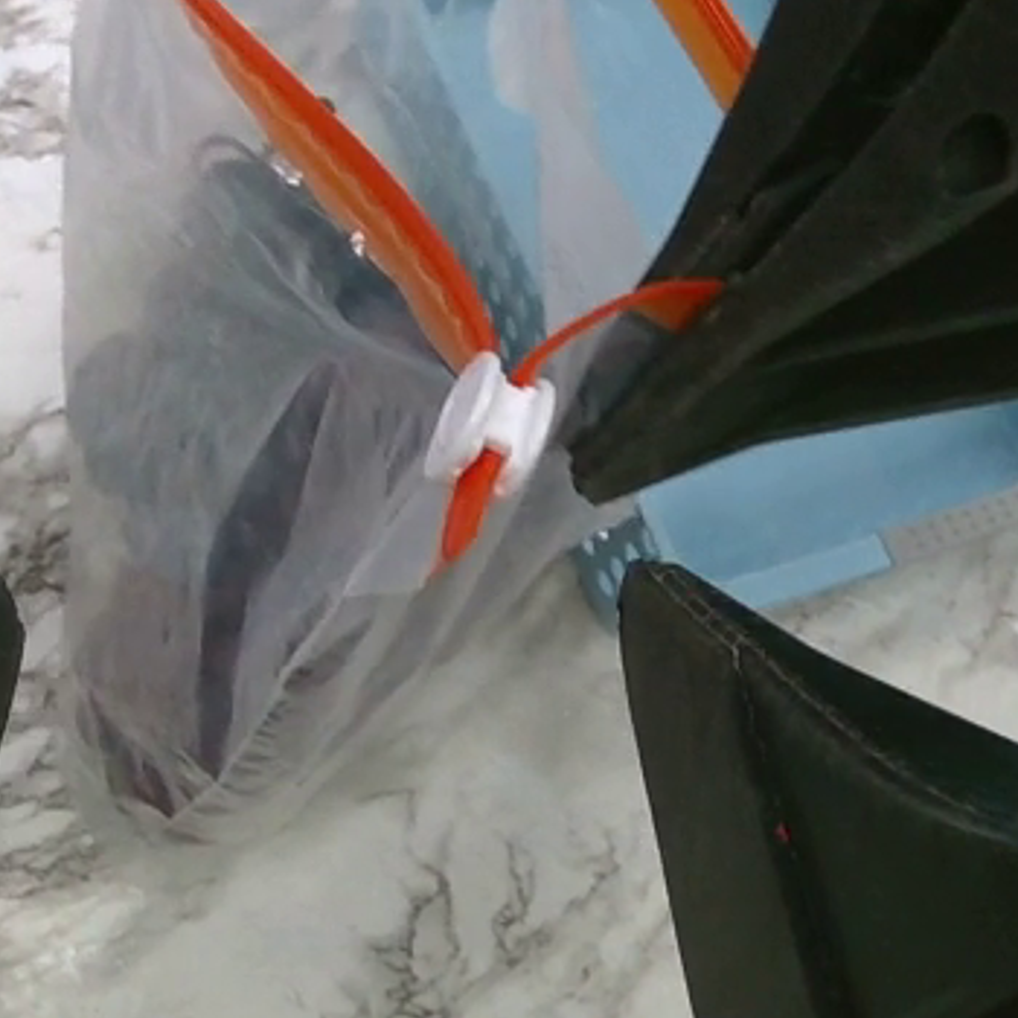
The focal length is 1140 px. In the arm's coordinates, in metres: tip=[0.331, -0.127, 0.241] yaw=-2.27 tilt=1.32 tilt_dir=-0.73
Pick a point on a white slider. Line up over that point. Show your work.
White slider: pixel (481, 429)
Where the gripper would land: (264, 817)
Error right in the image ≈ 0.021 m
Error up in the image ≈ 0.019 m
Image right, in the arm's axes = (cos(yaw), sin(yaw)) = (cos(-2.27), sin(-2.27)) = (-0.644, -0.765)
Image up, in the arm's axes = (-sin(yaw), cos(yaw)) = (0.765, -0.644)
Move = error right × image right + error up × image up = 0.021 × (-0.644, -0.765) + 0.019 × (0.765, -0.644) = (0.001, -0.028) m
Goal = tip + move = (0.331, -0.127) + (0.001, -0.028) = (0.332, -0.155) m
Length of the move = √(0.001² + (-0.028)²) = 0.028 m
Lined up before moving (within 0.02 m)? 0.028 ≥ 0.02, so no
